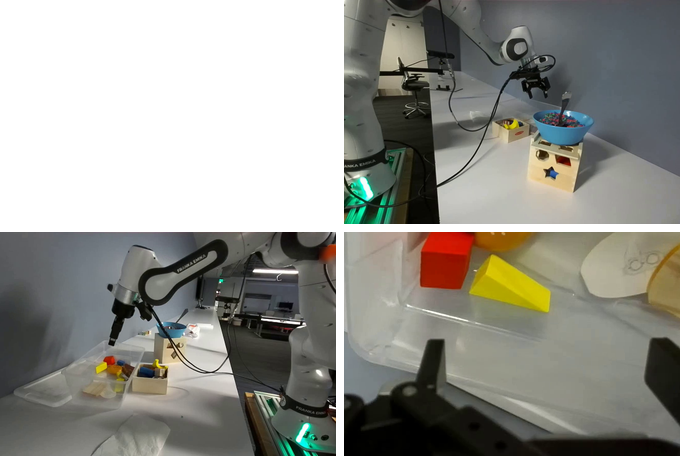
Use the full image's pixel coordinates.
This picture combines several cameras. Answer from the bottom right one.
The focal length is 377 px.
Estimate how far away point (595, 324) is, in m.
0.345
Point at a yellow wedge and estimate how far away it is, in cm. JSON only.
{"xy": [509, 285], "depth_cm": 29.9}
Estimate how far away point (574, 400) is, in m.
0.414
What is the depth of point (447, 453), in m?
0.093
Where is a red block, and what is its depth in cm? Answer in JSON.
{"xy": [445, 255], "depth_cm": 27.1}
